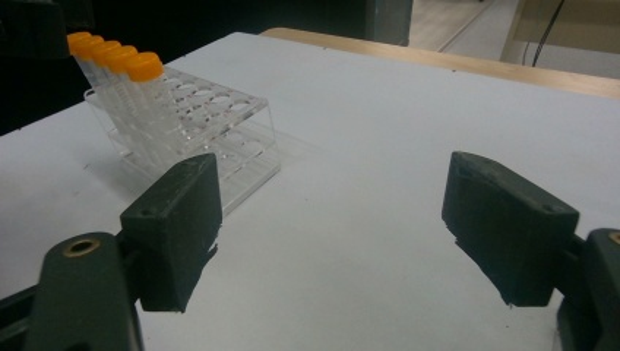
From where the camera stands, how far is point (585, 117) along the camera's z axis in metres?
0.32

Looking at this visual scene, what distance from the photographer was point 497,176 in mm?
81

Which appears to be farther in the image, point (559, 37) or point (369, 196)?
point (559, 37)

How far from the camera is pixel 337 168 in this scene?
11.36 inches

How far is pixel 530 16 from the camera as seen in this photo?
1.26m

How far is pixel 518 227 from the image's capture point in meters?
0.07

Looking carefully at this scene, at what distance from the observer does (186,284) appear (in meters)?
0.08

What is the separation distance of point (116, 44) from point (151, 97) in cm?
5.0

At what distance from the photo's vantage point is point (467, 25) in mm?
2508

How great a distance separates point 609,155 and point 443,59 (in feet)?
0.88

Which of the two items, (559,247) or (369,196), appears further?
(369,196)

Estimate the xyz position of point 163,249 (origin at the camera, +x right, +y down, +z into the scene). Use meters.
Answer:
(-0.032, 0.016, 0.069)

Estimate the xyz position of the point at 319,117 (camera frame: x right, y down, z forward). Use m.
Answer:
(0.011, -0.064, 0.354)

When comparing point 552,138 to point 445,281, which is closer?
point 445,281

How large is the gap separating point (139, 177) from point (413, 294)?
26.0cm

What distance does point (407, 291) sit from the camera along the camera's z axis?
198mm

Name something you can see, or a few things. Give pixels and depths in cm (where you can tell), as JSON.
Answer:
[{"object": "tubes", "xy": [116, 66], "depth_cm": 20.7}, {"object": "clear rack", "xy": [212, 125]}]

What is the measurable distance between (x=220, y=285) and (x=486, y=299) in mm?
167
